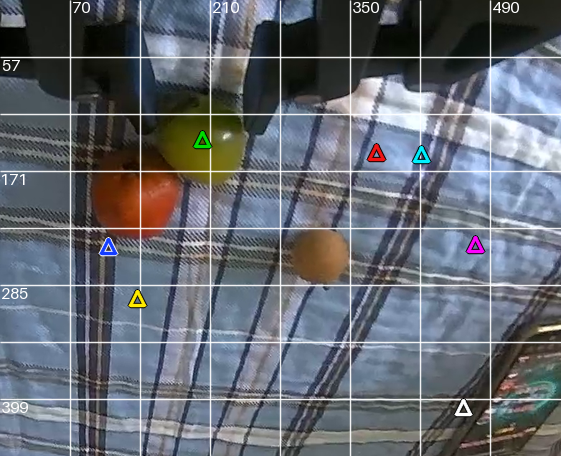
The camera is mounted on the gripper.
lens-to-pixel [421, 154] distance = 206mm
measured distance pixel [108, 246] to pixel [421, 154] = 132mm
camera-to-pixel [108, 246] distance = 211mm
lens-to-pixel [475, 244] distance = 242mm
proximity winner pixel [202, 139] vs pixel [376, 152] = pixel [202, 139]
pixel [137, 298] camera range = 231mm
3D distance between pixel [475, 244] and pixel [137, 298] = 159mm
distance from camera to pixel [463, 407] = 342mm
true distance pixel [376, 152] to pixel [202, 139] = 72mm
